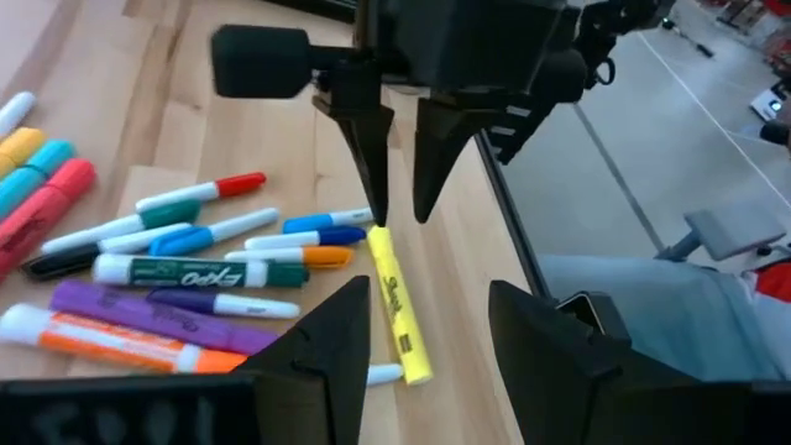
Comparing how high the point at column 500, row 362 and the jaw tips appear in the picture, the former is lower.
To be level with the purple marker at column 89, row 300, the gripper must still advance 8.8 cm.
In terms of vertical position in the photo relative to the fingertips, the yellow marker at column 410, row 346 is further down.
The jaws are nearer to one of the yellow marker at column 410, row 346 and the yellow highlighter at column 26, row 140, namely the yellow marker.
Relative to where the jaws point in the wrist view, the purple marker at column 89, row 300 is 5.4 cm down.
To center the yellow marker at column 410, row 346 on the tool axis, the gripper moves 0.3 cm to the left and 10.8 cm down.
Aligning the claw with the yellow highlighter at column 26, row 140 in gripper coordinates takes 24.7 cm to the left and 2.1 cm up.
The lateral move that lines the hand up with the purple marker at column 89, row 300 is 17.6 cm to the left.
